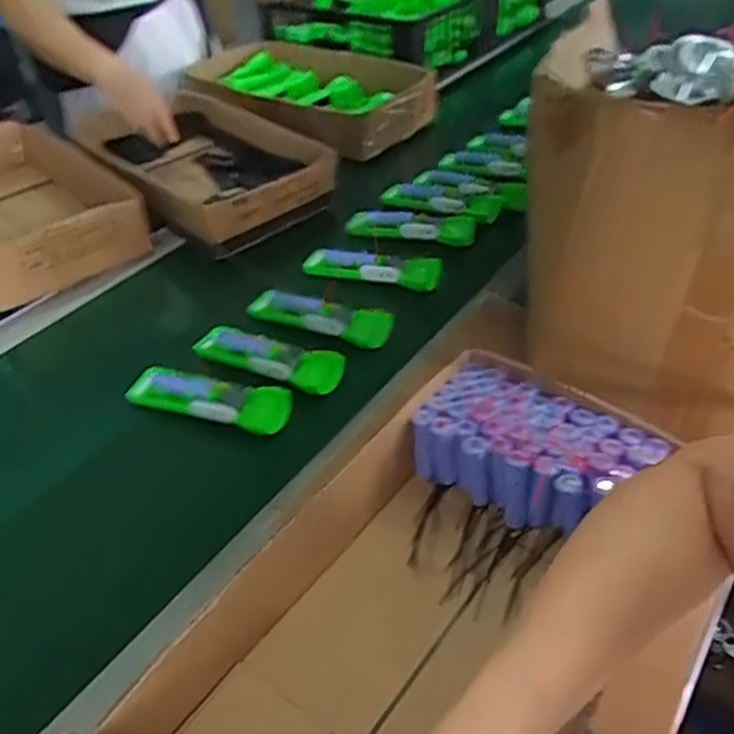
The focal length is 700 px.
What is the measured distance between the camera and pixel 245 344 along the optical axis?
2.311ft

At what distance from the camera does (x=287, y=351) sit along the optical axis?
28.36 inches

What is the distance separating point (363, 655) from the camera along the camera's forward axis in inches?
18.92

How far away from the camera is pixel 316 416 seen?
0.725m

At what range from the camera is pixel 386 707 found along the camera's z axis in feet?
1.496

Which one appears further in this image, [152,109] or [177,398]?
[152,109]

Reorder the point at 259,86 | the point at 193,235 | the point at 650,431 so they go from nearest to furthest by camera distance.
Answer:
1. the point at 650,431
2. the point at 193,235
3. the point at 259,86

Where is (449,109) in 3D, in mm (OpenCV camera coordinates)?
(118, -371, 1006)

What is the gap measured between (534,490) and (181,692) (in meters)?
0.276

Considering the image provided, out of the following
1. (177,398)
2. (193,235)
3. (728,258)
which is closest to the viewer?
(177,398)

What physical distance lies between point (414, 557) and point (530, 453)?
12.1 centimetres

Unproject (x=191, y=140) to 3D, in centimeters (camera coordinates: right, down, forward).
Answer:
(-25.5, -32.9, 101.7)

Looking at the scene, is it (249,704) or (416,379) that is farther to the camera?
(416,379)

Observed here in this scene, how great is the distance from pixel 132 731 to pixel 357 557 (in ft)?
0.646

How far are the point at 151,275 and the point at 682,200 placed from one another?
591 millimetres

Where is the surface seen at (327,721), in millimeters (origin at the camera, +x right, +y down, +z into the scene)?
(-25, 228, 449)

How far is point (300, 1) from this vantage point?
104.7 centimetres

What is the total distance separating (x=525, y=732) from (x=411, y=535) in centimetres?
26.2

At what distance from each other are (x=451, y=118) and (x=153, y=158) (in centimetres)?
44.4

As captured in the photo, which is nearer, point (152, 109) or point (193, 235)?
point (193, 235)

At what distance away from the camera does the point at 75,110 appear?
1165 millimetres

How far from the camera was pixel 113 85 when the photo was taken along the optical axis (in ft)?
3.096

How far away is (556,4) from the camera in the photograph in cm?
115.2
